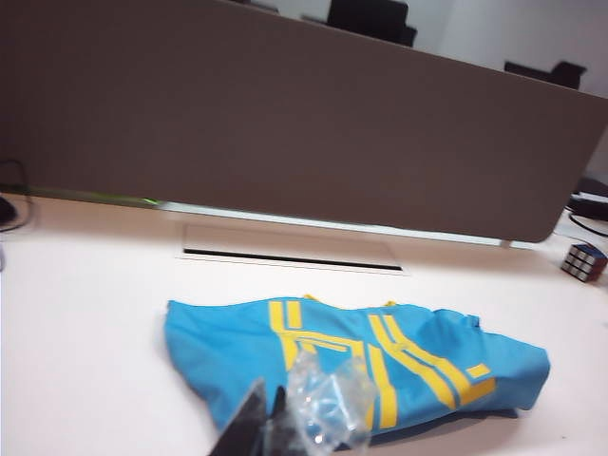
nearer the camera? the spot at (579, 16) or the spot at (161, 251)
=> The spot at (161, 251).
What is the range offset of the spot at (104, 183) behind the spot at (428, 416) (mm)?
=> 302 millimetres.
Is the spot at (123, 56) nearer to the point the photo was taken from than the spot at (238, 355)? (yes/no)
=> No.
Depth reading at the spot at (8, 33) (mm)?
=> 585 millimetres.
Straight-line distance, the spot at (123, 56) to the spot at (8, 33) (mm)?
=> 149 millimetres.
For the log: distance between the spot at (428, 416) and the spot at (579, 16) (mm)?
=> 2999 millimetres.
how far is it the spot at (161, 251) to the spot at (238, 355)
Measure in mm.
=> 276 millimetres.
